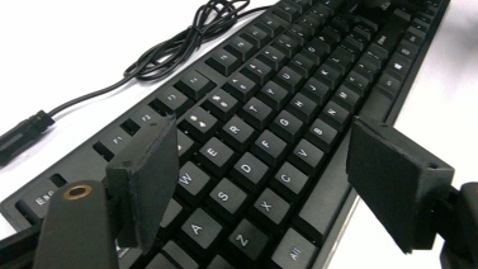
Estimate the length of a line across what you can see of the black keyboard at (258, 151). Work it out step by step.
Real size ≈ 13.4 cm
Edge pixels: (194, 63), (330, 250)
Apparent size = sqrt((330 - 194)^2 + (250 - 63)^2) = 231 px
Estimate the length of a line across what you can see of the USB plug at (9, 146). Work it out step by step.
Real size ≈ 1.2 cm
Edge pixels: (3, 136), (15, 156)
Apparent size = sqrt((15 - 3)^2 + (156 - 136)^2) = 23 px
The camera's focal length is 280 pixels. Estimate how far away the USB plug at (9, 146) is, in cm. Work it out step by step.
Depth = focal length * real size / apparent size = 280 * 1.2 / 23 = 14.6 cm
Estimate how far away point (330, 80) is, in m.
0.19
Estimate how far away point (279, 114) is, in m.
0.16
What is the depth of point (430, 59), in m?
0.25
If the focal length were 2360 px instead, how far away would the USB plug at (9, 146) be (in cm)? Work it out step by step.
Depth = focal length * real size / apparent size = 2360 * 1.2 / 23 = 123.1 cm
